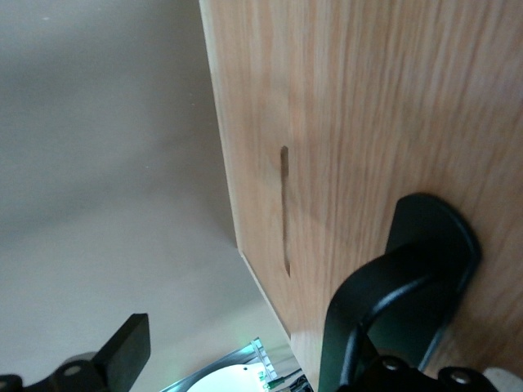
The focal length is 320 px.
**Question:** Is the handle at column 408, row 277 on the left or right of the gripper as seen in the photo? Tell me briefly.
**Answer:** Right!

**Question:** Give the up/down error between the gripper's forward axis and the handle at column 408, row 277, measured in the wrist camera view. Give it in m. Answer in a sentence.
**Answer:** Move 0.036 meters up.

